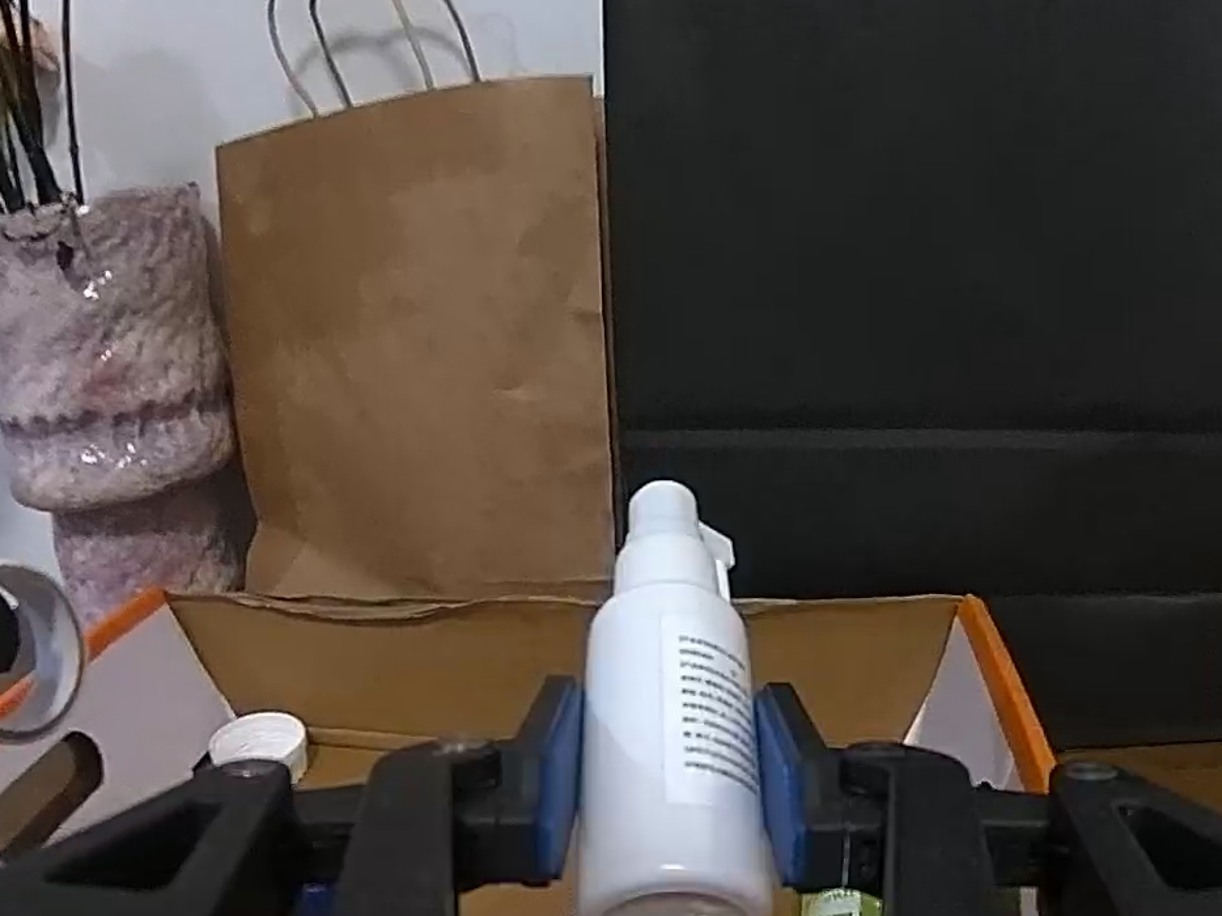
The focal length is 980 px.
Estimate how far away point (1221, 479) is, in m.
0.32
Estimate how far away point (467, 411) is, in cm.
41.6
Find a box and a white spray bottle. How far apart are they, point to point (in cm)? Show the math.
Box: at (380, 677), depth ≈ 37.7 cm
White spray bottle: at (670, 777), depth ≈ 11.5 cm
Gap in the image plane ≈ 12.7 cm
Depth gap = 37.7 - 11.5 = 26.2 cm
Distance = √(gap in the image plane² + depth gap²) = √(12.7² + 26.2²) = 29.1 cm
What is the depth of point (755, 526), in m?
0.36
